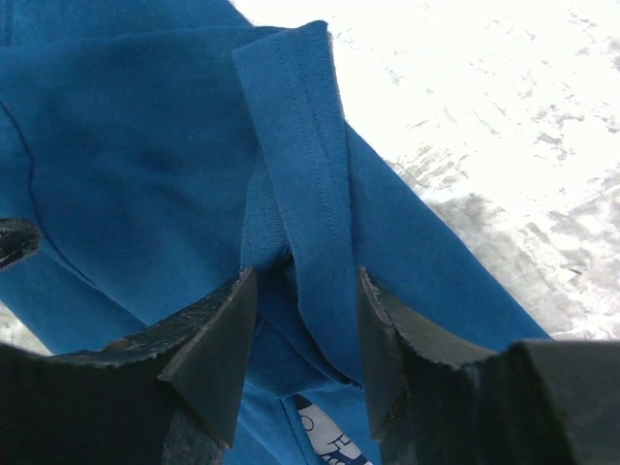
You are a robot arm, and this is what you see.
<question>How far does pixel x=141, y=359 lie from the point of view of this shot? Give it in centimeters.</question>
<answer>around 6.2 centimeters</answer>
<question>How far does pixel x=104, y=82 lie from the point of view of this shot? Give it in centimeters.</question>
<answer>around 17.0 centimeters</answer>
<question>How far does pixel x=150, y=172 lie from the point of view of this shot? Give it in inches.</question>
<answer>around 6.8 inches</answer>
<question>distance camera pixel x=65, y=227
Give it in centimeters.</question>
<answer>around 17.0 centimeters</answer>
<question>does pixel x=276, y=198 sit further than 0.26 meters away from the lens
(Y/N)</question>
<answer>N</answer>
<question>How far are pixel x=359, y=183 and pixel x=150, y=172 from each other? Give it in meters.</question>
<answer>around 0.094 meters</answer>
